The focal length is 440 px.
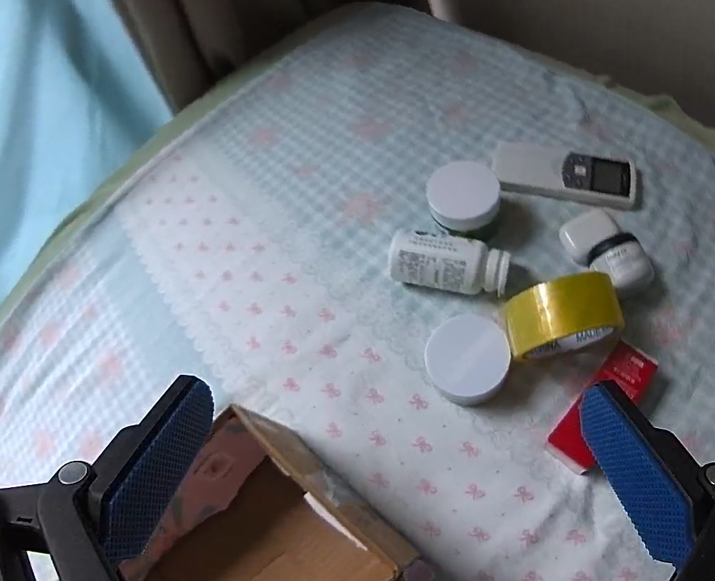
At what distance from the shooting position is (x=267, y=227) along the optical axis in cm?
50.0

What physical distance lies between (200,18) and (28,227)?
58.8cm

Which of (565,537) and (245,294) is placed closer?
(565,537)

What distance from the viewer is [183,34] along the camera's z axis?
631 mm

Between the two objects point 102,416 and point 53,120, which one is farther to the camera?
point 53,120

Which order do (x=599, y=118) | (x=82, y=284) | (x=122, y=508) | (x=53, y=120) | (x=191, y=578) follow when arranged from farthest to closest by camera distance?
(x=53, y=120)
(x=82, y=284)
(x=599, y=118)
(x=191, y=578)
(x=122, y=508)

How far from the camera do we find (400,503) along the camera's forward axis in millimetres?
338

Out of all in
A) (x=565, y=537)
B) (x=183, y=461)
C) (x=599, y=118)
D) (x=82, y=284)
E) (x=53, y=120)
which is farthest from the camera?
(x=53, y=120)

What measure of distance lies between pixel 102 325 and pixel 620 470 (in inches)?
23.09

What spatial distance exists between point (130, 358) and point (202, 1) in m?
0.578

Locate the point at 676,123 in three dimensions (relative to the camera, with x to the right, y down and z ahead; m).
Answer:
(0.392, -0.203, 0.409)

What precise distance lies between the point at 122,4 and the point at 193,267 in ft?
1.553

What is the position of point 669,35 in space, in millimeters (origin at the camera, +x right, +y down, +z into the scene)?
(468, -384, 456)

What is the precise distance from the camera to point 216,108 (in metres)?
0.626

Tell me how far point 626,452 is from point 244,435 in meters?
0.307

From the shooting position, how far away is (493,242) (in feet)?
1.354

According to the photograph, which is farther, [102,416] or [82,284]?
[82,284]

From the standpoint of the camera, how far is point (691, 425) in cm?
27.7

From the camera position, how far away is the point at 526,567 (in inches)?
11.06

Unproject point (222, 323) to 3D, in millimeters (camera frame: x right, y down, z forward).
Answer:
(-147, 36, 460)

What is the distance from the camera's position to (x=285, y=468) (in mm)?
279

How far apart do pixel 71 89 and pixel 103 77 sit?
0.251ft

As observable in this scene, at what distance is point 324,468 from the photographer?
339 mm
